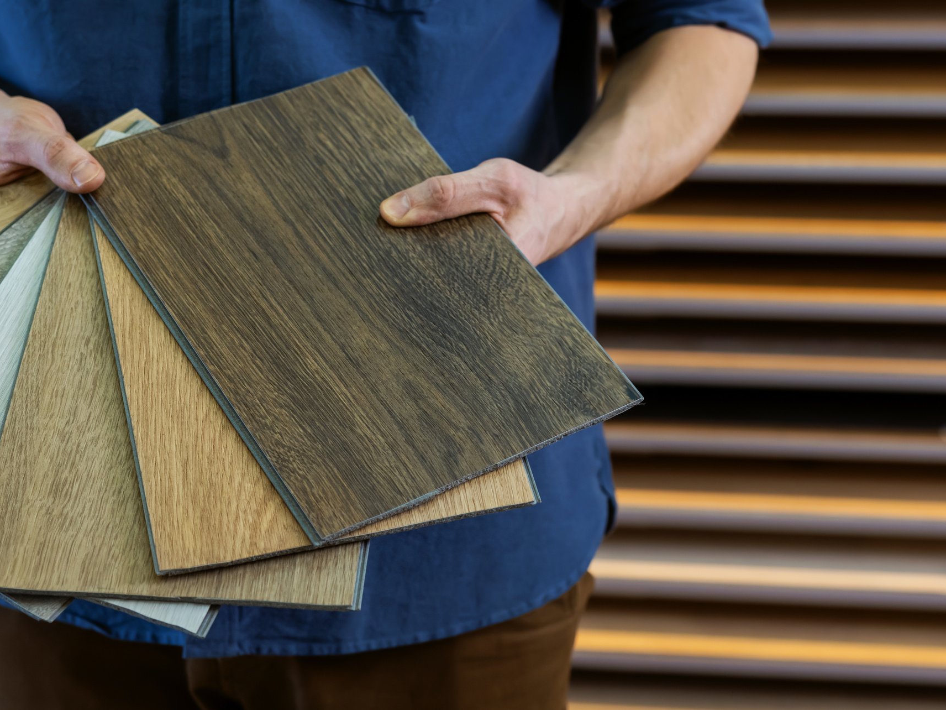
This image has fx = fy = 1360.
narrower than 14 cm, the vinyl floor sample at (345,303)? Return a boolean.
false

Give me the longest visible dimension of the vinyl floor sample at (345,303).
27.2 cm end to end.

